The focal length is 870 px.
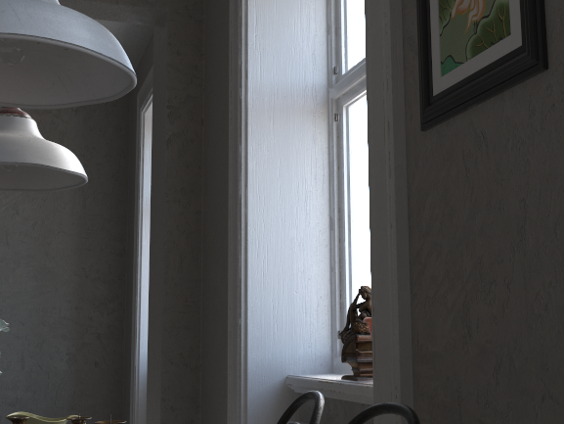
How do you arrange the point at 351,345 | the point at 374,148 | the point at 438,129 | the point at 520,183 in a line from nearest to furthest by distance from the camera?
the point at 520,183
the point at 438,129
the point at 374,148
the point at 351,345

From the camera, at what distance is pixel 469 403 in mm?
1814

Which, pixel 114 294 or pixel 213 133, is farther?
pixel 114 294

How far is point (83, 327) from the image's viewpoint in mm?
7235

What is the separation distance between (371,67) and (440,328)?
0.76 metres

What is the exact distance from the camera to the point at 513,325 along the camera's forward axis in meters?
1.66

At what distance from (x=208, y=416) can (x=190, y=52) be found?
1871mm

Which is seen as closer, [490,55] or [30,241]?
[490,55]

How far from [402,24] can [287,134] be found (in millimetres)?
1567

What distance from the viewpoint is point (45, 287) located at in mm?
7195

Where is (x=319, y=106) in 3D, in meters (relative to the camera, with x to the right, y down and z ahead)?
(0.16, -0.47, 3.80)

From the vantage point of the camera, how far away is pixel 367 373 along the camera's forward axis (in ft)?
9.91

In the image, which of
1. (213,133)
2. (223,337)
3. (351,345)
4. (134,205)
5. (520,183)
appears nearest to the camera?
(520,183)

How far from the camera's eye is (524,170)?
64.5 inches

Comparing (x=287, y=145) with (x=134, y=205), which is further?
(x=134, y=205)

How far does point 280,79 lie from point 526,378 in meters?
2.38

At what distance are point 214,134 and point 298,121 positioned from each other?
0.69 m

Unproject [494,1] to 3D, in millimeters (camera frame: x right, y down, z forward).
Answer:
(439, -436, 1753)

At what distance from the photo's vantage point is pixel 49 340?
7.15 meters

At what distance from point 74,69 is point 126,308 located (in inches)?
236

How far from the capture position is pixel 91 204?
7.39 m

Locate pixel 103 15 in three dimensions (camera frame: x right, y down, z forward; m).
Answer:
(-0.95, -1.05, 4.70)

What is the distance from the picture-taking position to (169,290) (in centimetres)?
442
